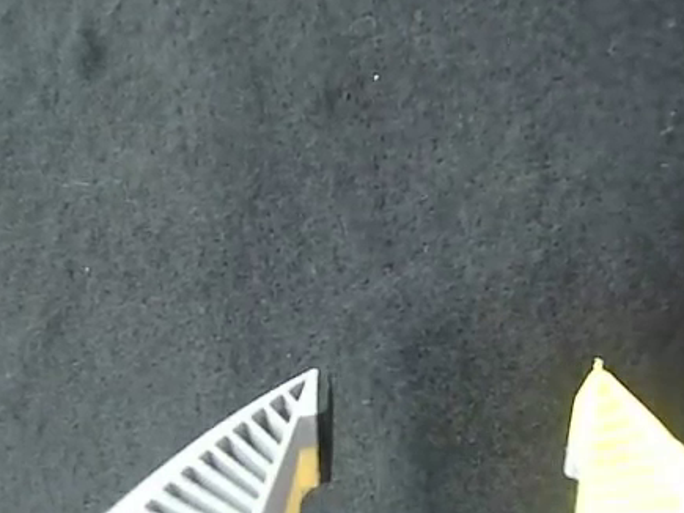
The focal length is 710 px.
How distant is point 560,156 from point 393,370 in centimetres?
5.2

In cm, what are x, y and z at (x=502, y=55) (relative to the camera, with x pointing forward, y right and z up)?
(13.7, 3.1, 3.8)

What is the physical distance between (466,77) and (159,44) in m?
0.067

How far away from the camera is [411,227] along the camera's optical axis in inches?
5.56

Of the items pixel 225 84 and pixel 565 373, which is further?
pixel 225 84

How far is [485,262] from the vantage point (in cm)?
13.7

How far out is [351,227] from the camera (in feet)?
0.474

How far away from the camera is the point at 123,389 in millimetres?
159

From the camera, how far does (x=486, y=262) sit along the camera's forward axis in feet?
0.449

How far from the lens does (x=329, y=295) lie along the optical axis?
14.6 cm

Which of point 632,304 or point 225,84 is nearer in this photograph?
point 632,304

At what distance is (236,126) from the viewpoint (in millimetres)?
152

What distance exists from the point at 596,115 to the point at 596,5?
0.066 feet

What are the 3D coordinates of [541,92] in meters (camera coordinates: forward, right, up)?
(0.135, 0.037, 0.031)

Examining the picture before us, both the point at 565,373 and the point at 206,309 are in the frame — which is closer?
the point at 565,373

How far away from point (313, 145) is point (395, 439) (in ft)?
0.202

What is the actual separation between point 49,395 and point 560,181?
121mm

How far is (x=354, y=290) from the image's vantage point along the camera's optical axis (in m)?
0.144

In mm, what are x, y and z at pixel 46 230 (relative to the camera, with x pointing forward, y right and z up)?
(165, -67, 6)

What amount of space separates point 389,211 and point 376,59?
0.100 ft

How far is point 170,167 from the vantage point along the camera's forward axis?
6.17 inches
